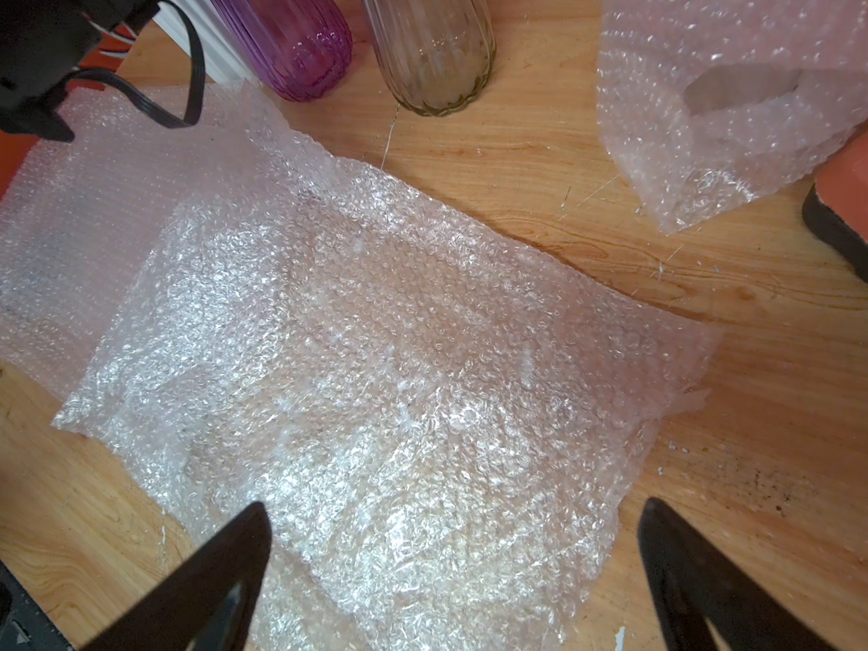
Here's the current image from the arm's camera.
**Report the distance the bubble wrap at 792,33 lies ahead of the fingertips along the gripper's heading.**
110 mm

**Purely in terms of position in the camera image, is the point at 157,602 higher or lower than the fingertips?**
lower

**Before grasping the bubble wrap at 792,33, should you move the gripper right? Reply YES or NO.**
YES

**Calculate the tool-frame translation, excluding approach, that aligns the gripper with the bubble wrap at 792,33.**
right: 126 mm; up: 110 mm

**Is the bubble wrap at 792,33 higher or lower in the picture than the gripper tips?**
higher

